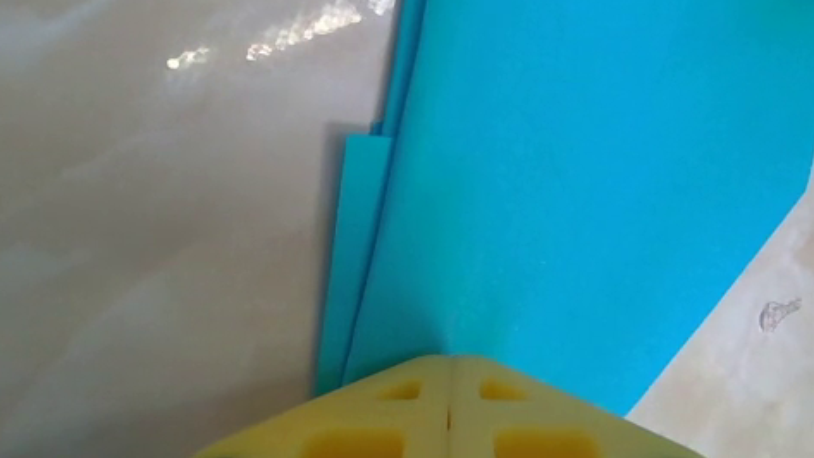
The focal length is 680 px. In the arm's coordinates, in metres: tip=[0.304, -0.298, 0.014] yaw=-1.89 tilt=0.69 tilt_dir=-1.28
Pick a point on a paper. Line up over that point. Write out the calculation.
Paper: pixel (613, 69)
Where the gripper would land: (442, 385)
Gap right in the picture ≈ 0.030 m
Gap up in the picture ≈ 0.045 m
Picture right, in the arm's axes = (cos(yaw), sin(yaw)) = (cos(-1.89), sin(-1.89)) = (-0.314, -0.949)
Picture up, in the arm's axes = (-sin(yaw), cos(yaw)) = (0.949, -0.314)
Move = gap right × picture right + gap up × picture up = 0.030 × (-0.314, -0.949) + 0.045 × (0.949, -0.314) = (0.033, -0.043) m
Goal = tip + move = (0.304, -0.298) + (0.033, -0.043) = (0.337, -0.341) m
Distance to move = √(0.033² + (-0.043)²) = 0.054 m
Lined up already (within 0.02 m)? 0.054 ≥ 0.02, so no
